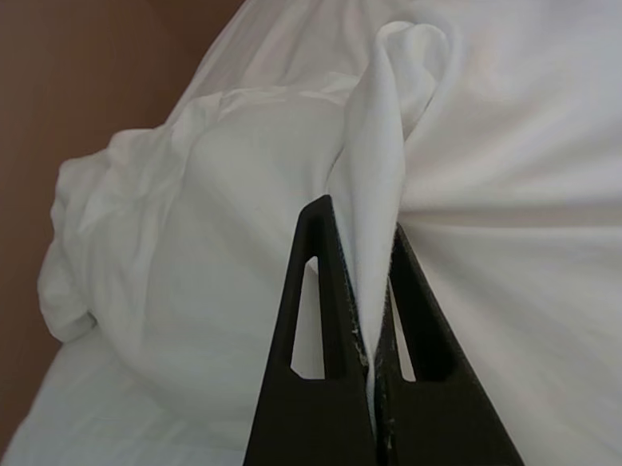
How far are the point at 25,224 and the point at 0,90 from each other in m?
0.47

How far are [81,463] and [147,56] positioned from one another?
2.07 metres

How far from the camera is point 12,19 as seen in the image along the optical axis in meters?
1.89

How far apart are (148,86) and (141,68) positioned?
0.278ft

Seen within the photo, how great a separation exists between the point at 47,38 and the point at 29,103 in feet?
0.97

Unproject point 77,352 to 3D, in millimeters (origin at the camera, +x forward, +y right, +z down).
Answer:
(957, -435, 223)

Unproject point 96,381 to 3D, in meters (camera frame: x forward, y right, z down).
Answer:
(0.866, -0.363, 0.252)

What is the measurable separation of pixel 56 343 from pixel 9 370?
17.3 cm

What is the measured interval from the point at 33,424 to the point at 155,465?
1.099 ft

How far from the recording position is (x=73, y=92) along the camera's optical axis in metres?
2.05

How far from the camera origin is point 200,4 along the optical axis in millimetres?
2450

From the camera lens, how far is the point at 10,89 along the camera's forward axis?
1838 millimetres

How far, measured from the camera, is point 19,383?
5.456 ft

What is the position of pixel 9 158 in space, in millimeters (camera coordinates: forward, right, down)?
(1782, -1037, -256)

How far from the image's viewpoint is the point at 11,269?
67.38 inches

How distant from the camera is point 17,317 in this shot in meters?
1.70

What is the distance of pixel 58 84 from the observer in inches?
78.83

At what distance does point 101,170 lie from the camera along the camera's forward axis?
0.96 meters
